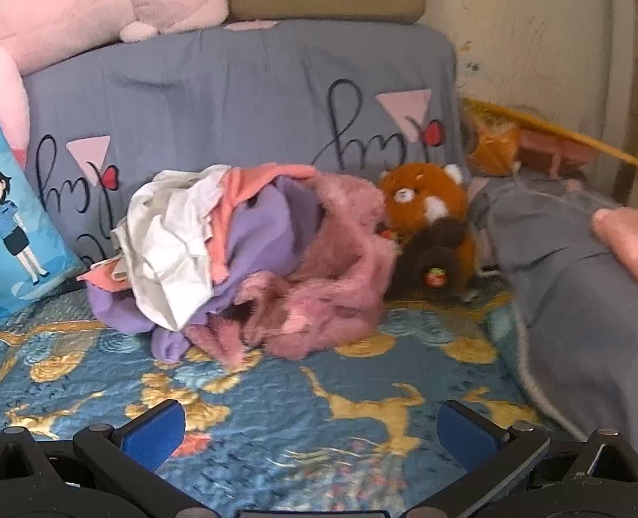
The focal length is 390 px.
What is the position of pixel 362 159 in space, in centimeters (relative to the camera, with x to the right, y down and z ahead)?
(7.9, -18.1, 68.9)

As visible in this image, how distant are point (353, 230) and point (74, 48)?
0.69m

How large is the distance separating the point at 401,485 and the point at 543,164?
63.0cm

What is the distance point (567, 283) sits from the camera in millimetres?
415

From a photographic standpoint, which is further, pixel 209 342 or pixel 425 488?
pixel 209 342

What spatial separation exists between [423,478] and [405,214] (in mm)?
377

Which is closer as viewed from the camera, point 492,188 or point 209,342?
point 209,342

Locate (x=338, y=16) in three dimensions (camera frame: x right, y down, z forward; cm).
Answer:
(3.7, -45.7, 62.9)

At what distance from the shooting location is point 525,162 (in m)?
0.66

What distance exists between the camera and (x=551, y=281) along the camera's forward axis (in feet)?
1.45

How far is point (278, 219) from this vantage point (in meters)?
0.47

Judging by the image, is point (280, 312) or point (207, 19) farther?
point (207, 19)

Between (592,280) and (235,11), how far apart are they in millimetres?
722

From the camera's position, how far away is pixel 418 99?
659mm

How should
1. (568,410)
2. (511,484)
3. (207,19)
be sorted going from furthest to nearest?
1. (207,19)
2. (568,410)
3. (511,484)

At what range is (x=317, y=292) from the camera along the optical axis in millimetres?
454

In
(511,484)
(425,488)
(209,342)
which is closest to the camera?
(511,484)

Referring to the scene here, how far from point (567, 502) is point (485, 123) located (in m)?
0.70

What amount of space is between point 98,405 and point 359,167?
56.2 centimetres

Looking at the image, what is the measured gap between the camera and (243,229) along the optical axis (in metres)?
0.47

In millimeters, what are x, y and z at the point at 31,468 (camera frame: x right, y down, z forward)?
(-62, 42, 57)

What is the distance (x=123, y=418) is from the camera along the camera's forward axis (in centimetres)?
37.7

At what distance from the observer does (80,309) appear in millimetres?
576
